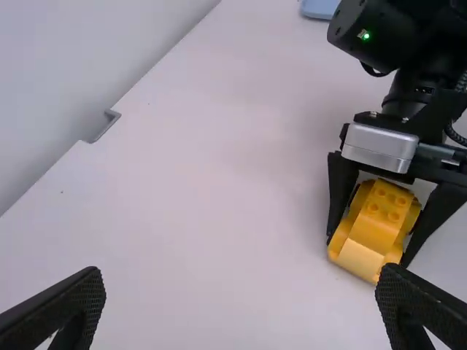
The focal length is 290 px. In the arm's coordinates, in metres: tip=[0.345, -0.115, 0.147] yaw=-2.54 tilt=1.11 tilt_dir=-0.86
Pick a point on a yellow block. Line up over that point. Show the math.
Yellow block: at (384, 209)
Spot straight below the gripper: (287, 346)
Gap right in the image ≈ 0.092 m
Gap up in the image ≈ 0.088 m
Image right, in the arm's axes = (cos(yaw), sin(yaw)) = (cos(-2.54), sin(-2.54)) = (-0.824, -0.566)
Image up, in the arm's axes = (-sin(yaw), cos(yaw)) = (0.566, -0.824)
Move = gap right · image right + gap up · image up = 0.092 · (-0.824, -0.566) + 0.088 · (0.566, -0.824) = (-0.026, -0.125) m
Goal = tip + move = (0.345, -0.115) + (-0.026, -0.125) = (0.319, -0.240) m
Distance to move = √((-0.026)² + (-0.125)²) = 0.128 m
Already lined up (within 0.02 m)? 0.128 ≥ 0.02, so no
